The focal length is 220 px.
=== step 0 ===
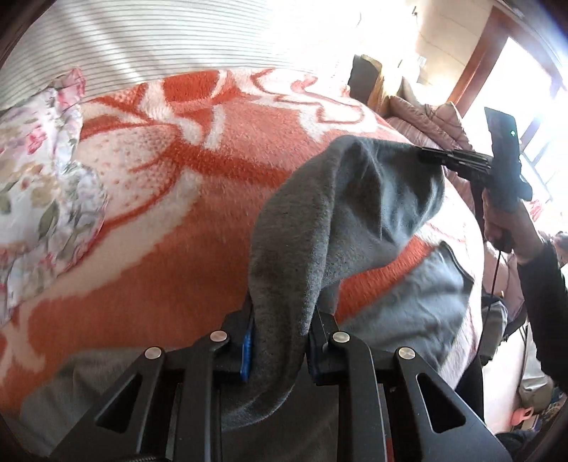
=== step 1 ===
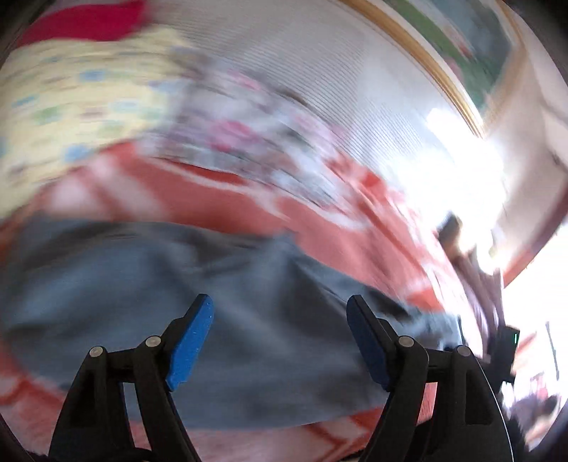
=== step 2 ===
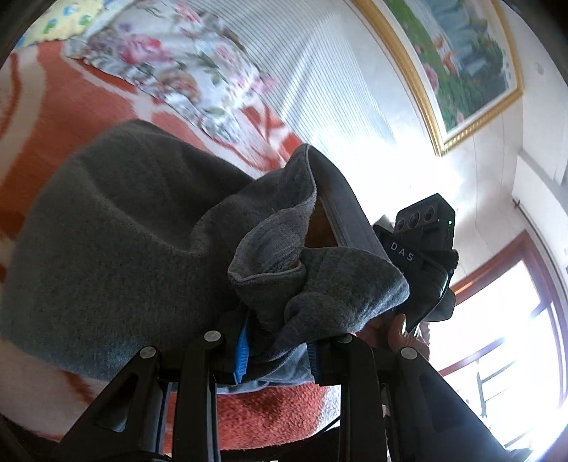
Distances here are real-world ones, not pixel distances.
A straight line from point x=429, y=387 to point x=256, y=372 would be 85 mm long.
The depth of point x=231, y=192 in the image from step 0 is 256 mm.
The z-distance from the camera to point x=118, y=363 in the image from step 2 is 86 mm.
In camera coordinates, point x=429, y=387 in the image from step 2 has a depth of 47 mm.
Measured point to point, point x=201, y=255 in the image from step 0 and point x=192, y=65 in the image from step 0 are 352 mm apart.
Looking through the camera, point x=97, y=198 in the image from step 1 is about 217 mm away.
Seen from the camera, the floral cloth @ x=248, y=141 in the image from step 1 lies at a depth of 367 mm.
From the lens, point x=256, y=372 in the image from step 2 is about 100 mm away.
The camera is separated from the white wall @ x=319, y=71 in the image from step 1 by 410 mm.
